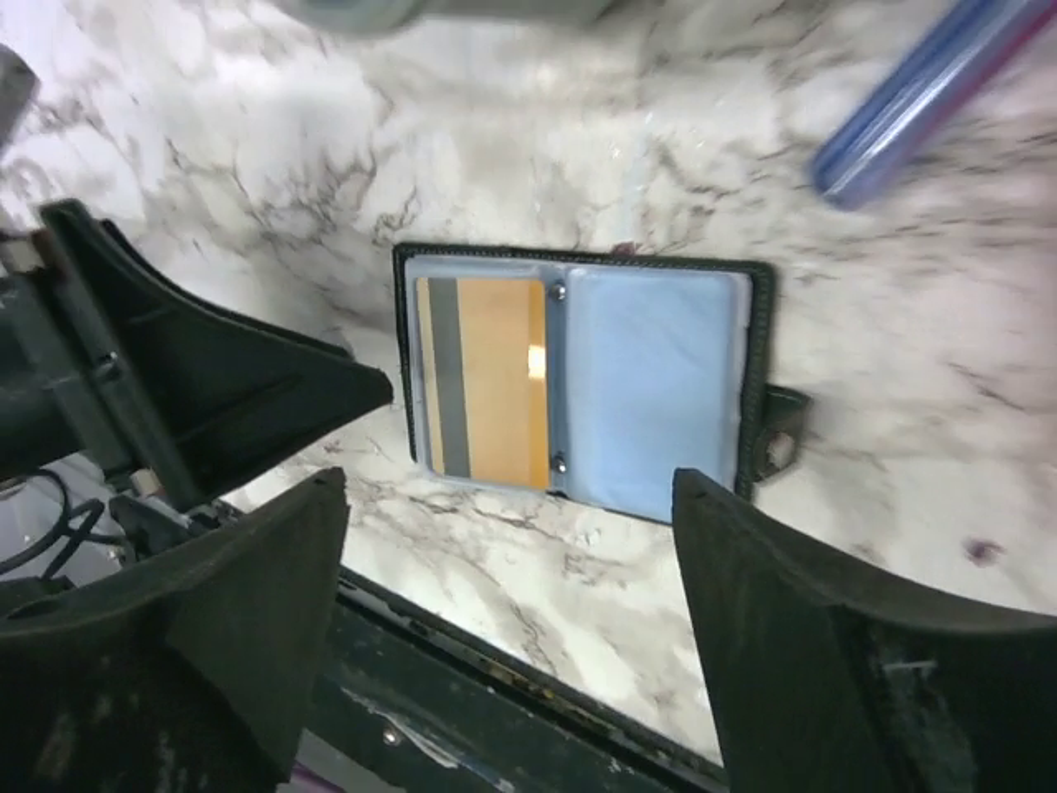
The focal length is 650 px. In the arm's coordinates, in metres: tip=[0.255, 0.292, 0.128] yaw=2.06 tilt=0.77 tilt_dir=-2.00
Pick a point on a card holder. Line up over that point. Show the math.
Card holder: pixel (757, 356)
Going straight down, the gripper lands at: (662, 385)
Offset right in the picture ≈ 0.032 m
Offset up in the picture ≈ 0.013 m
Picture right, in the arm's axes = (cos(yaw), sin(yaw)) = (cos(2.06), sin(2.06)) = (-0.470, 0.883)
Picture up, in the arm's axes = (-sin(yaw), cos(yaw)) = (-0.883, -0.470)
Move = offset right × picture right + offset up × picture up = 0.032 × (-0.470, 0.883) + 0.013 × (-0.883, -0.470) = (-0.027, 0.022) m
Target = tip + move = (0.255, 0.292) + (-0.027, 0.022) = (0.228, 0.314) m
Distance to move = √((-0.027)² + 0.022²) = 0.035 m
Lined up before moving (within 0.02 m)? 0.035 ≥ 0.02, so no
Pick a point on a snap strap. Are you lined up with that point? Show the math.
Snap strap: pixel (780, 435)
Going straight down, the gripper lands at: (662, 385)
Offset right in the picture ≈ 0.041 m
Offset up in the picture ≈ -0.015 m
Picture right, in the arm's axes = (cos(yaw), sin(yaw)) = (cos(2.06), sin(2.06)) = (-0.470, 0.883)
Picture up, in the arm's axes = (-sin(yaw), cos(yaw)) = (-0.883, -0.470)
Move = offset right × picture right + offset up × picture up = 0.041 × (-0.470, 0.883) + (-0.015) × (-0.883, -0.470) = (-0.006, 0.043) m
Target = tip + move = (0.255, 0.292) + (-0.006, 0.043) = (0.249, 0.335) m
Distance to move = √((-0.006)² + 0.043²) = 0.043 m
Lined up (within 0.02 m)? 0.043 ≥ 0.02, so no
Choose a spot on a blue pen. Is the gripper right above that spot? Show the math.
Blue pen: pixel (915, 91)
Going straight down, the gripper lands at: (662, 385)
Offset right in the picture ≈ 0.070 m
Offset up in the picture ≈ 0.089 m
Picture right, in the arm's axes = (cos(yaw), sin(yaw)) = (cos(2.06), sin(2.06)) = (-0.470, 0.883)
Picture up, in the arm's axes = (-sin(yaw), cos(yaw)) = (-0.883, -0.470)
Move = offset right × picture right + offset up × picture up = 0.070 × (-0.470, 0.883) + 0.089 × (-0.883, -0.470) = (-0.111, 0.020) m
Target = tip + move = (0.255, 0.292) + (-0.111, 0.020) = (0.144, 0.312) m
Distance to move = √((-0.111)² + 0.020²) = 0.113 m
Lined up (within 0.02 m)? 0.113 ≥ 0.02, so no
